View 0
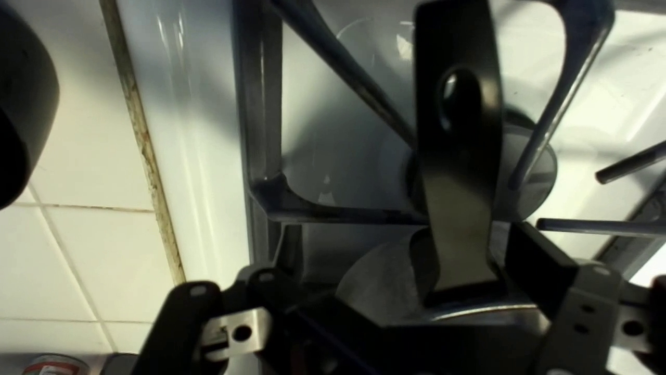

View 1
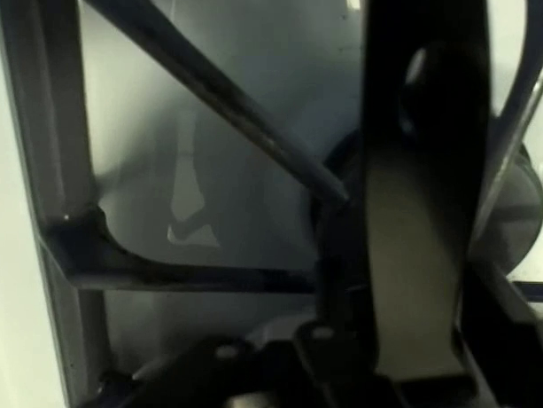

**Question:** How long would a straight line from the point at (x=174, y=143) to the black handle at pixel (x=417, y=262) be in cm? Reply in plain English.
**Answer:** A straight line from the point at (x=174, y=143) to the black handle at pixel (x=417, y=262) would be 11.2 cm long.

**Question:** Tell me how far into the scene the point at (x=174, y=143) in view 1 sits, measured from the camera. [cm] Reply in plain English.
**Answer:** The point at (x=174, y=143) in view 1 has a depth from the camera of 21.2 cm.

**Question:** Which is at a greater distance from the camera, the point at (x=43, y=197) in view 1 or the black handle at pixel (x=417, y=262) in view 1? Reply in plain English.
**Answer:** Of the two, the point at (x=43, y=197) in view 1 and the black handle at pixel (x=417, y=262) in view 1, the farther is the point at (x=43, y=197) in view 1.

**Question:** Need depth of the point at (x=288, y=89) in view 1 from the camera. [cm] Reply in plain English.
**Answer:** The point at (x=288, y=89) in view 1 lies at roughly 20.8 cm from the camera.

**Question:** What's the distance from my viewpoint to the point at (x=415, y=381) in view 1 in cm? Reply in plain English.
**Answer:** The point at (x=415, y=381) in view 1 has a depth from the camera of 13.3 cm.

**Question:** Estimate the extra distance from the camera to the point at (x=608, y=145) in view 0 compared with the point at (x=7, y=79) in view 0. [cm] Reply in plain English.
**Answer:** Depth-wise, the point at (x=608, y=145) in view 0 exceeds the point at (x=7, y=79) in view 0 by 9.9 cm.

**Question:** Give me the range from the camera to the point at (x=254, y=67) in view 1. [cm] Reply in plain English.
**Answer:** The camera sees the point at (x=254, y=67) in view 1 at a depth of 20.2 cm.

